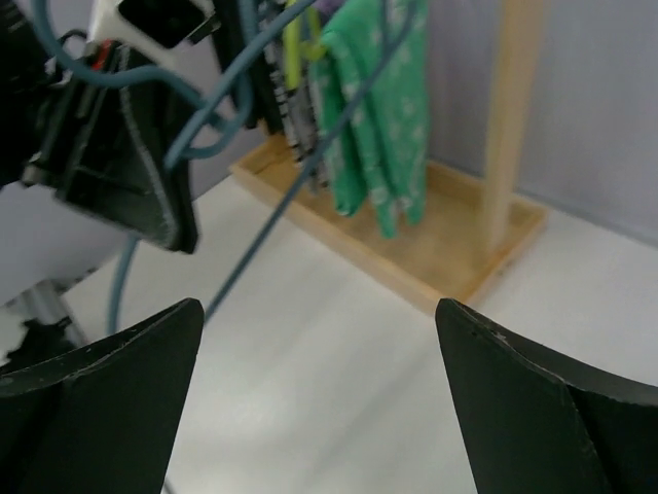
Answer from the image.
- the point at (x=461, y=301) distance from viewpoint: 0.531 m
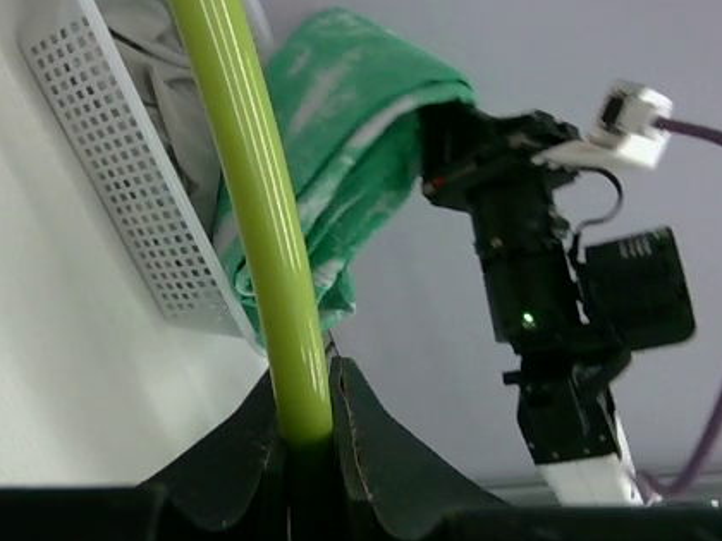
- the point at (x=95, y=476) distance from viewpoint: 0.486 m
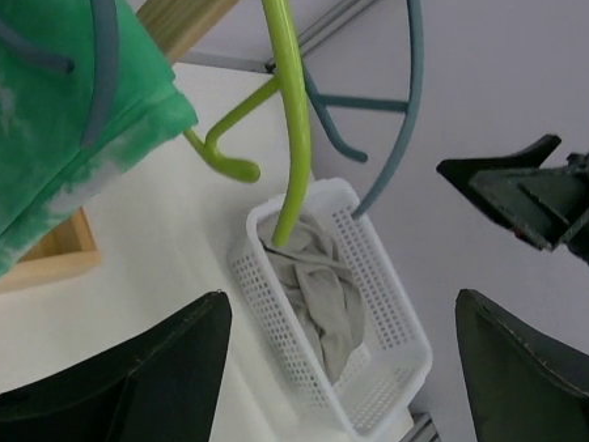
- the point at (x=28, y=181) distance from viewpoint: 0.264 m
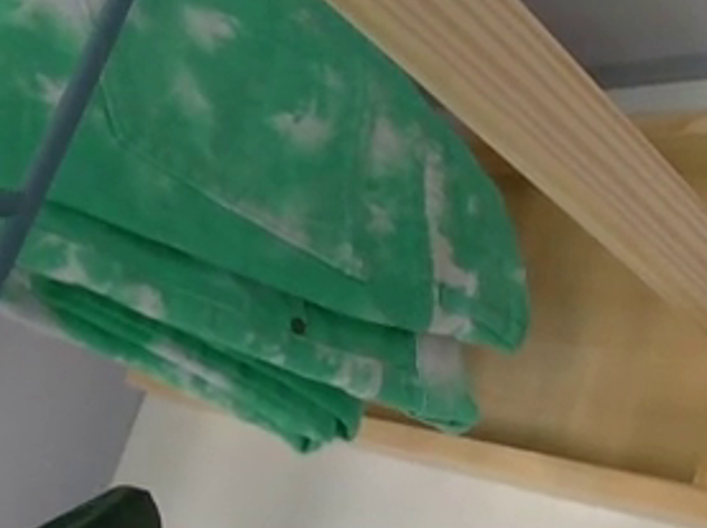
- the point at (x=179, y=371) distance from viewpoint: 0.442 m
